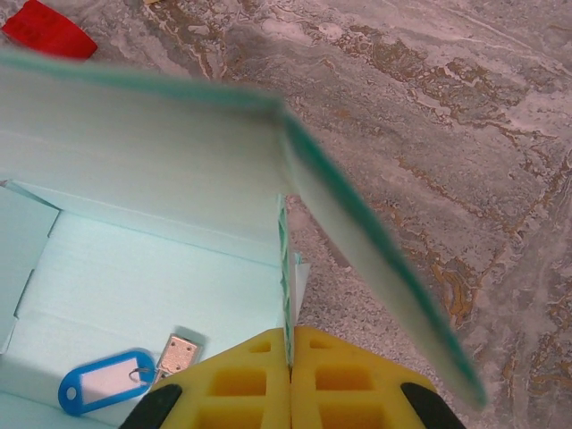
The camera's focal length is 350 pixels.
[request] Give me the direct distance from the blue key tag seen at (105, 380) to the point at (534, 407). Use a full sentence.
[reply] A string stretched from the blue key tag seen at (105, 380) to the point at (534, 407) would measure 213 mm.
[request] distance camera the point at (508, 133)
Use a full sentence.
[reply] The point at (508, 133) lies at roughly 205 mm from the camera.
[request] Camera distance of the blue key tag seen at (105, 380)? Use a full sentence.
[reply] In camera coordinates, the blue key tag seen at (105, 380) has a depth of 181 mm.
